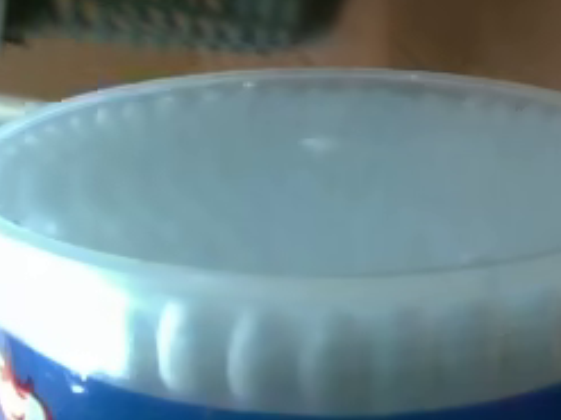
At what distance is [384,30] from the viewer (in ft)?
1.899

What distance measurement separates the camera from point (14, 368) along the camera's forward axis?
0.242 ft

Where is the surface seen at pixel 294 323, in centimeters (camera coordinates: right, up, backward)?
(0.1, -1.0, -6.3)

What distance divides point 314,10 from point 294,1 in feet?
0.069

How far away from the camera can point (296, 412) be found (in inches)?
2.48

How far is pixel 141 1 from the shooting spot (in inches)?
22.66

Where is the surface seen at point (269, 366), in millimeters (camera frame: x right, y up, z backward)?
(-1, -13, -63)

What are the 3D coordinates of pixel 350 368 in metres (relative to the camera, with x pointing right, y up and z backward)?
(0.006, -0.014, -0.063)

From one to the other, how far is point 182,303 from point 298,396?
13mm

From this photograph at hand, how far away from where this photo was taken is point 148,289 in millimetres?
66

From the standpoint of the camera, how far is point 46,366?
0.231ft

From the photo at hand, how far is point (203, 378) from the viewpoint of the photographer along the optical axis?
0.210 ft

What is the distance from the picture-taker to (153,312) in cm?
6.5

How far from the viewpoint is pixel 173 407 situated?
0.212 feet

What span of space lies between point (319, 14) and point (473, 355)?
0.599 m
